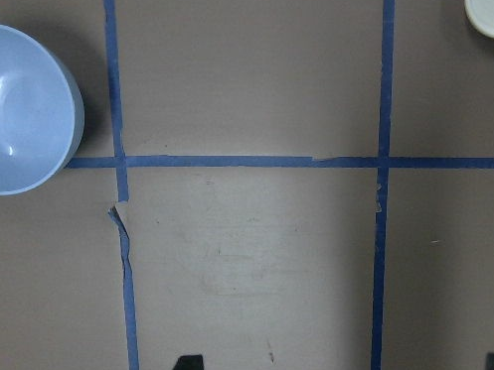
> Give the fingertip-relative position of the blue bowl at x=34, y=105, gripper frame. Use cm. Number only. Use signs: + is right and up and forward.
[-25.7, 11.4, 26.5]
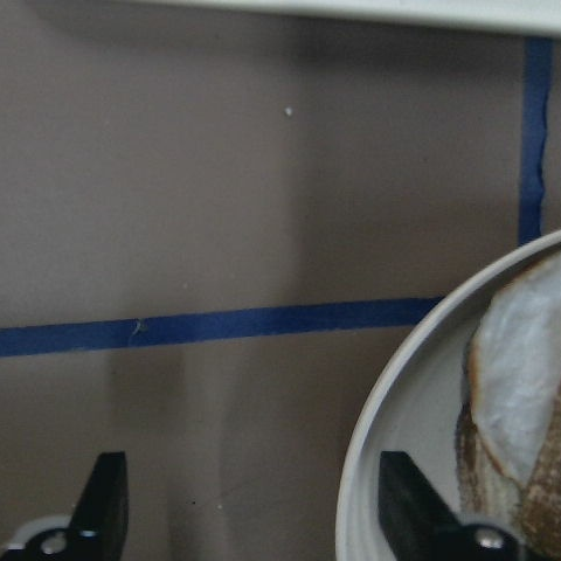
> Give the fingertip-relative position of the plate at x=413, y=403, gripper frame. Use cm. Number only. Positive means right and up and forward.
[5.8, 1.3, 2.8]
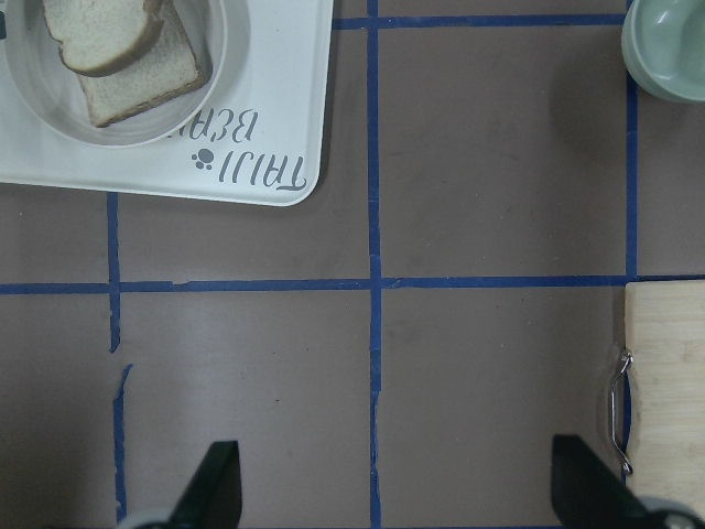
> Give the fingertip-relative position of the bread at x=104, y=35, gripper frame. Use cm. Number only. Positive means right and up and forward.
[-22.1, 21.7, 28.9]
